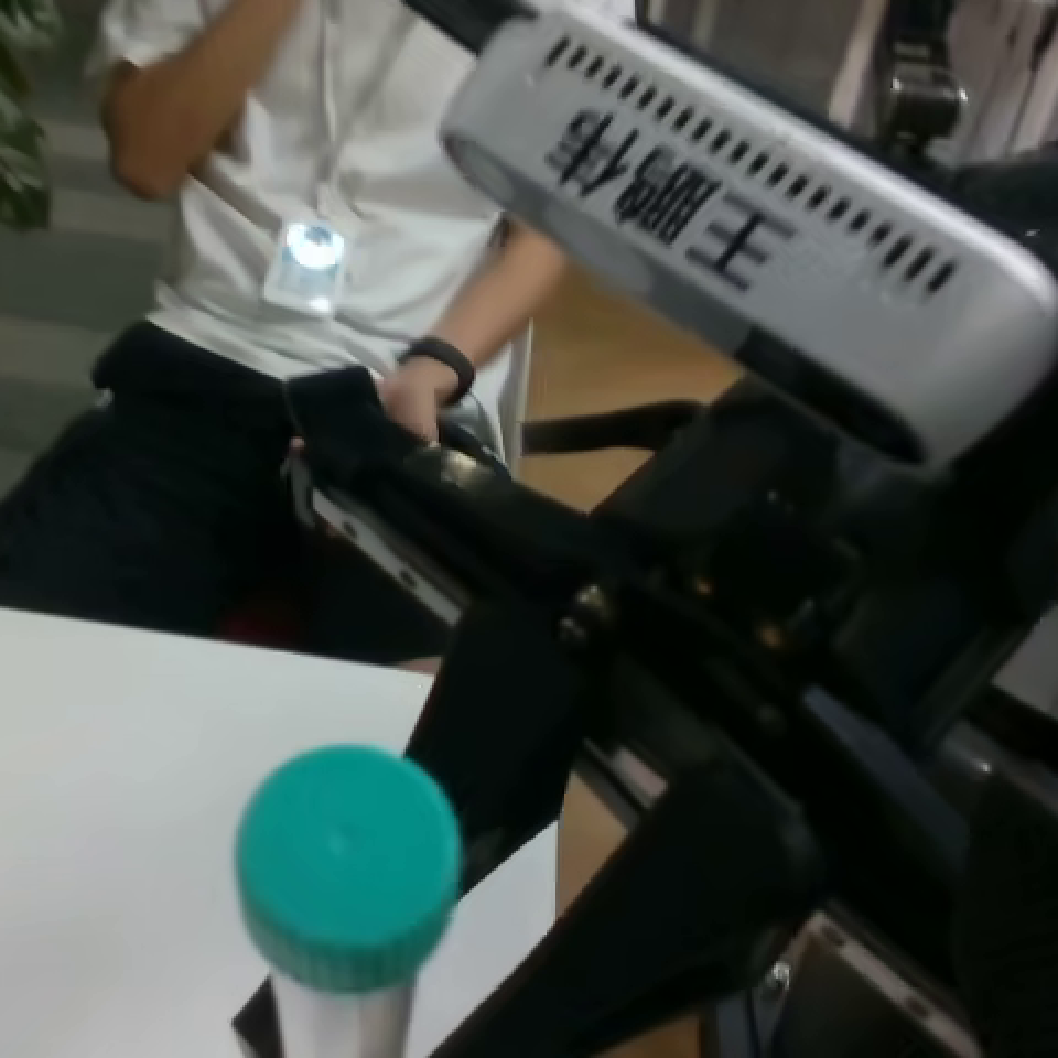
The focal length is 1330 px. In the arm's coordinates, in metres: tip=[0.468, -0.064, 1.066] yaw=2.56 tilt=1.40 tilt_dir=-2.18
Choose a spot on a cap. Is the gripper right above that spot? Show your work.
Cap: at (344, 867)
Going straight down, the gripper lands at: (454, 865)
Error right in the image ≈ -0.010 m
Error up in the image ≈ -0.001 m
Image right, in the arm's axes = (cos(yaw), sin(yaw)) = (cos(2.56), sin(2.56)) = (-0.836, 0.549)
Image up, in the arm's axes = (-sin(yaw), cos(yaw)) = (-0.549, -0.836)
Move = error right · image right + error up · image up = -0.010 · (-0.836, 0.549) + (-0.001) · (-0.549, -0.836) = (0.009, -0.005) m
Goal = tip + move = (0.468, -0.064) + (0.009, -0.005) = (0.477, -0.069) m
Length of the move = √(0.009² + (-0.005)²) = 0.010 m
Lined up (within 0.02 m)? 0.010 < 0.02, so yes
